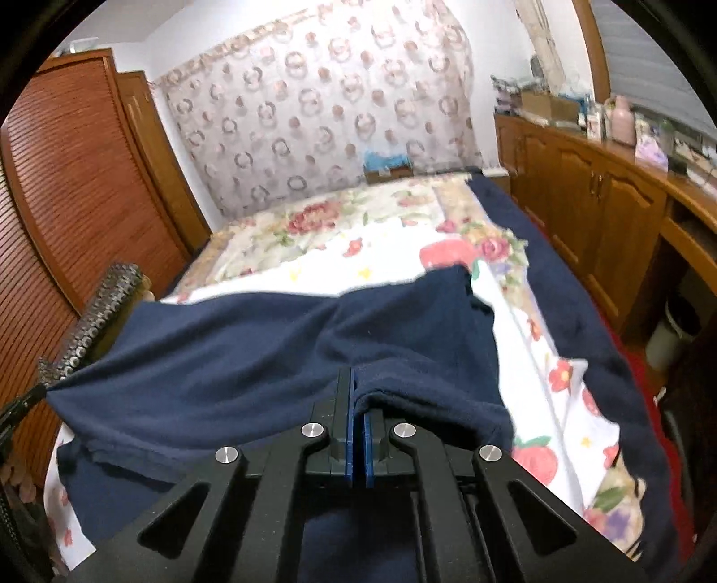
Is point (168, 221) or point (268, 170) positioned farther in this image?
point (268, 170)

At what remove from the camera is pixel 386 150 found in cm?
176.4

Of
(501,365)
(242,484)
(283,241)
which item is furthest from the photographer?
(283,241)

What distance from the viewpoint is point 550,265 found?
0.589 m

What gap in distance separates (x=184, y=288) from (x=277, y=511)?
1.202m

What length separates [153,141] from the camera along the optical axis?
137.9 cm

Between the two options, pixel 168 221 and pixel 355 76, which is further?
pixel 355 76

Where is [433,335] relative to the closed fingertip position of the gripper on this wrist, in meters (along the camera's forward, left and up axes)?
(0.051, -0.049, 0.018)

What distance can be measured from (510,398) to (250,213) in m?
2.373

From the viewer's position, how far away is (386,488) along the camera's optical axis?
0.226 ft

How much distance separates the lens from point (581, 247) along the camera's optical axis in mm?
1021

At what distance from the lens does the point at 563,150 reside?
2.986ft

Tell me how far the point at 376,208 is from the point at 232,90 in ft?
5.098

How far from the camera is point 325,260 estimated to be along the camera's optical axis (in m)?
0.363

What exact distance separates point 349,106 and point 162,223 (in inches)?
55.00

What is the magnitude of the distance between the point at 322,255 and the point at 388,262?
0.100 meters

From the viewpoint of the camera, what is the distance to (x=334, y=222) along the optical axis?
1112 millimetres

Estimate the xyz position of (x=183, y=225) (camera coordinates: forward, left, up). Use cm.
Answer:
(126.4, 93.1, 44.0)

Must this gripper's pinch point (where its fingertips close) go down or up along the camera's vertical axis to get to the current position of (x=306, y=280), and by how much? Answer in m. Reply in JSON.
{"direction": "up", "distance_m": 0.068}

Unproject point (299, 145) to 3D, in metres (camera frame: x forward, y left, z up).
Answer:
(1.766, 0.409, 1.163)

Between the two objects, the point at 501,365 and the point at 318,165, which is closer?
the point at 501,365

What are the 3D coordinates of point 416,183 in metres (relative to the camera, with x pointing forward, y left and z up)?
(1.238, -0.289, 0.592)

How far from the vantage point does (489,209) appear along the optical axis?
2.926ft

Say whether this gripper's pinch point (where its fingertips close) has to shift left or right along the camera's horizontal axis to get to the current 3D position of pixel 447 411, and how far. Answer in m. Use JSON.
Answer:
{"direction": "right", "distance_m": 0.032}

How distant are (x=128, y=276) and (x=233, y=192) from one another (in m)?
1.974

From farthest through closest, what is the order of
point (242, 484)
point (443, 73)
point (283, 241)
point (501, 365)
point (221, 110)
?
point (221, 110) > point (443, 73) > point (283, 241) > point (501, 365) > point (242, 484)

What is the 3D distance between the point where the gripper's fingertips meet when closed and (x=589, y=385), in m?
0.454
